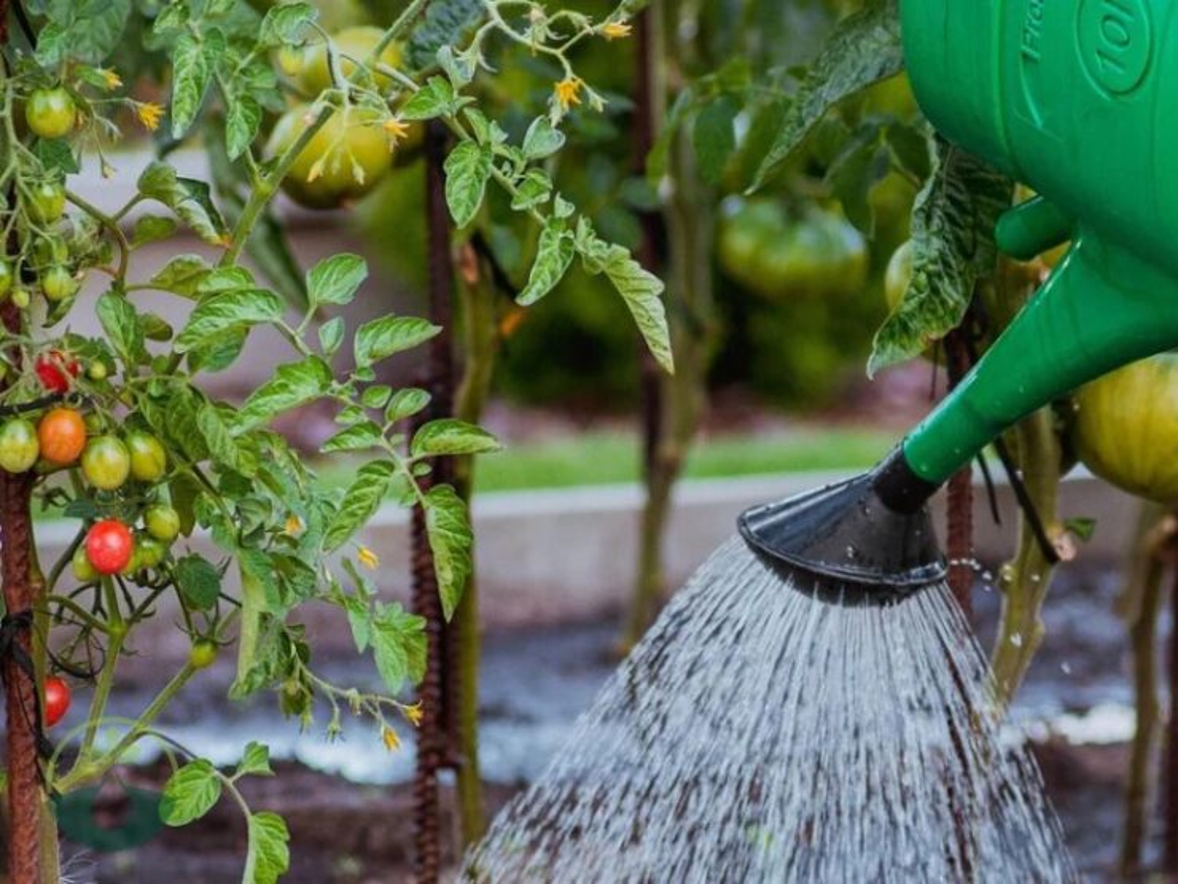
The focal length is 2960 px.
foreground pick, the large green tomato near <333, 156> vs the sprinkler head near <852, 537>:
The sprinkler head
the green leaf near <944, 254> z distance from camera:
153 cm
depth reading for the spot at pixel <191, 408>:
139 cm
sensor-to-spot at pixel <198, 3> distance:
138 cm
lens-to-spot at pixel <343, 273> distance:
141 cm
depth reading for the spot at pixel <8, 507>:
144 cm
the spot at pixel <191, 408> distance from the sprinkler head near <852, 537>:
33 cm
